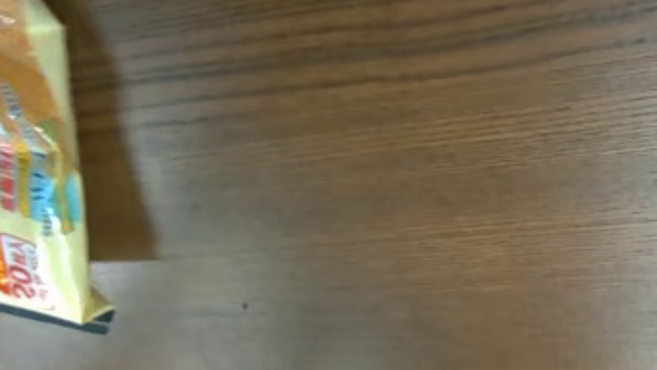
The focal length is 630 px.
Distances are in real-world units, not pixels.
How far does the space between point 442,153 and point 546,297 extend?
8.6cm

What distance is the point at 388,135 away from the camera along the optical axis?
239mm

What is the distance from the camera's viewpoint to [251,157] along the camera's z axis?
0.859ft

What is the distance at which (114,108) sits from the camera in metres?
0.266

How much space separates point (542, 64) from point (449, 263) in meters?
0.099

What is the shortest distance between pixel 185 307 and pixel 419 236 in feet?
0.444

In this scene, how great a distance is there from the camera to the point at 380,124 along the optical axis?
9.33 inches

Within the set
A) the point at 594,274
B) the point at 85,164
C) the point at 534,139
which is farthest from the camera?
the point at 85,164

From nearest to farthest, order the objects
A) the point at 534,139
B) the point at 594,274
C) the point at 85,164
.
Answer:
the point at 534,139, the point at 594,274, the point at 85,164

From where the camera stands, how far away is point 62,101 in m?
0.255

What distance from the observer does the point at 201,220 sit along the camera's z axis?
29.1 centimetres

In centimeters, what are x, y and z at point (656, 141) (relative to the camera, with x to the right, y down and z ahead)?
(11.7, -1.6, 21.1)

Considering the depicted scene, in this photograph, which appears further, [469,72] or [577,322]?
[577,322]

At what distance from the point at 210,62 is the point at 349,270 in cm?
10.9

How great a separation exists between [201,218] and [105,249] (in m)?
0.061

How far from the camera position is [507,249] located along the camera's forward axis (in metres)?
0.255

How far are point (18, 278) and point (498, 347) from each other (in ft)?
0.720

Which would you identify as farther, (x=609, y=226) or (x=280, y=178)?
(x=280, y=178)

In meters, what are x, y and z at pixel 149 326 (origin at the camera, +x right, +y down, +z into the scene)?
(-0.094, 0.076, 0.346)

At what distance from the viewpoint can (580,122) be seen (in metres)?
0.215

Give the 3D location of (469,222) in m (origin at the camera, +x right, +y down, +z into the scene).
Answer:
(0.058, 0.016, 0.253)

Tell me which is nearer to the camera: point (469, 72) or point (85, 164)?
point (469, 72)

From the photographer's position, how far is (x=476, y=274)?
268 millimetres
